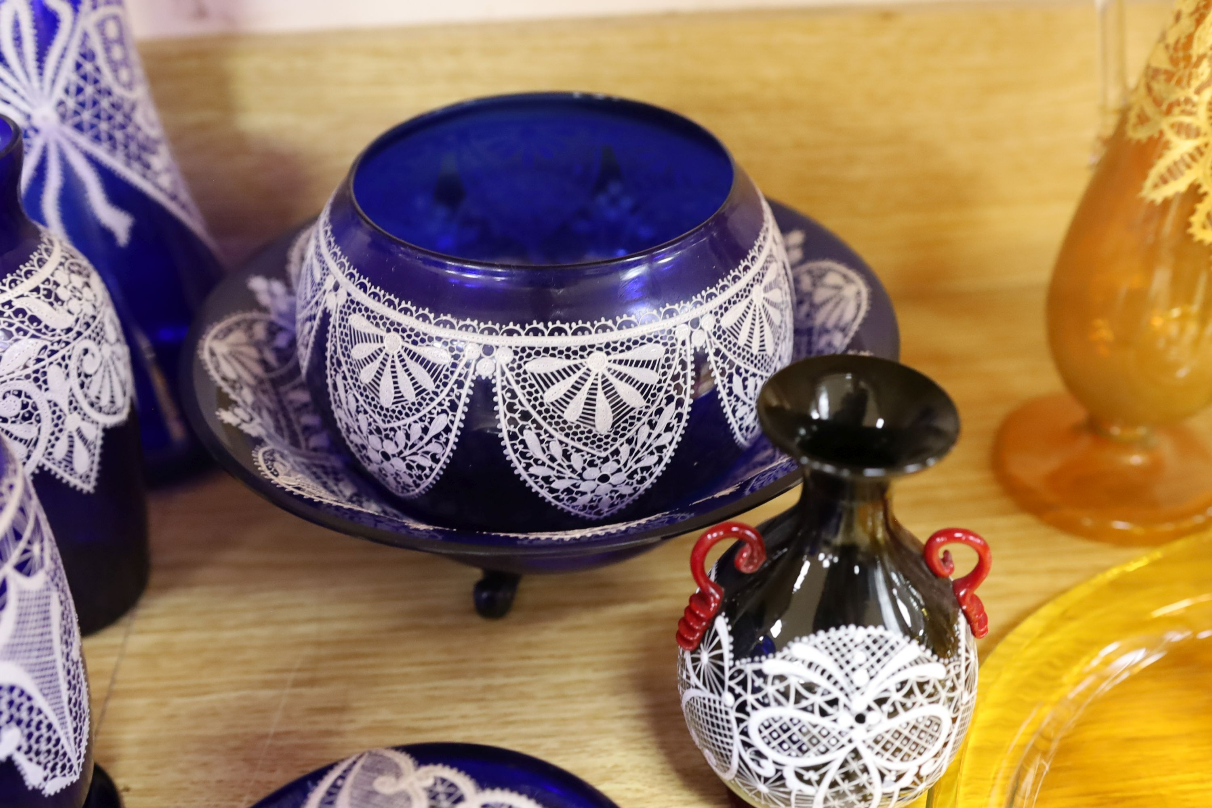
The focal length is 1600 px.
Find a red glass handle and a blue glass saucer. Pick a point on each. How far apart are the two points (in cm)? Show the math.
Red glass handle: at (709, 586), depth ≈ 41.7 cm
Blue glass saucer: at (342, 498), depth ≈ 46.3 cm
Gap in the image plane ≈ 10.5 cm
Depth gap = 46.3 − 41.7 = 4.6 cm
Total distance = √(gap in the image plane² + depth gap²) = √(10.5² + 4.6²) = 11.5 cm
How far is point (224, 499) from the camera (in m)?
0.563
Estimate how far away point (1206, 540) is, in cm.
53.3
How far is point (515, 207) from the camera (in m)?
0.556
